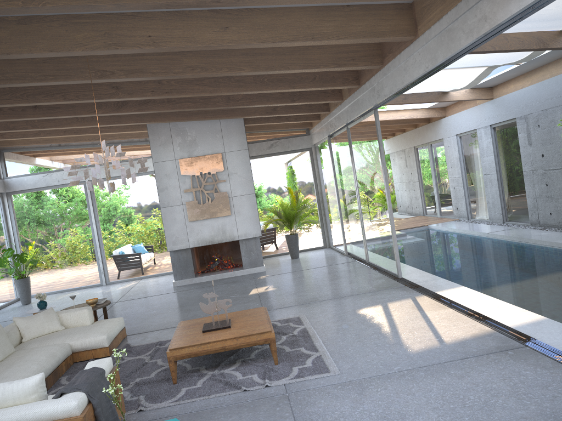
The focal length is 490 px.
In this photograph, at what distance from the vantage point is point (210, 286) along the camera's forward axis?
9718 mm

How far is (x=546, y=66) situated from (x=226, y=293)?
7809 mm

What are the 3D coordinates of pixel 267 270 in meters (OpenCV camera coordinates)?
(-0.29, 1.32, 10.66)

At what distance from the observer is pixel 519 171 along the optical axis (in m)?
11.3

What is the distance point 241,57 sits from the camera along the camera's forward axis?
635 centimetres

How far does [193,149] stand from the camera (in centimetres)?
1039

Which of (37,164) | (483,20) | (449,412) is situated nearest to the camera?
(449,412)

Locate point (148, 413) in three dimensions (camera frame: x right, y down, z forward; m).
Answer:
(-1.12, 1.71, 4.11)

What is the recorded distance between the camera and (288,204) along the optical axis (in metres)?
12.8

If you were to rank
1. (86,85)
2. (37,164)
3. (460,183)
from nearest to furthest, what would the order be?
(86,85)
(37,164)
(460,183)

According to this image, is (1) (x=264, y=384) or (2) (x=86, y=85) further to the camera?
(2) (x=86, y=85)

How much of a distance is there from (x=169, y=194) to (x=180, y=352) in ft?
20.1

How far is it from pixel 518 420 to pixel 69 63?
6070 millimetres

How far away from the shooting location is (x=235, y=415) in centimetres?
382

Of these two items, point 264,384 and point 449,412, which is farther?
point 264,384

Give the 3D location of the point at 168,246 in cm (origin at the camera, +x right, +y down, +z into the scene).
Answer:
(-240, 78, 1039)

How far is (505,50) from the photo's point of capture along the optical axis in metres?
7.47

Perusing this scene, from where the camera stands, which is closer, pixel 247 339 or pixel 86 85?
pixel 247 339

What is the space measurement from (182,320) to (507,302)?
14.6ft

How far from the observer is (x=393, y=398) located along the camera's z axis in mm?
3691

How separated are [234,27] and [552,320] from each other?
4423 mm

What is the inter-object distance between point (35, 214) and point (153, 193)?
9.62ft

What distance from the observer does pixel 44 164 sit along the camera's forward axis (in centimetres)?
1214
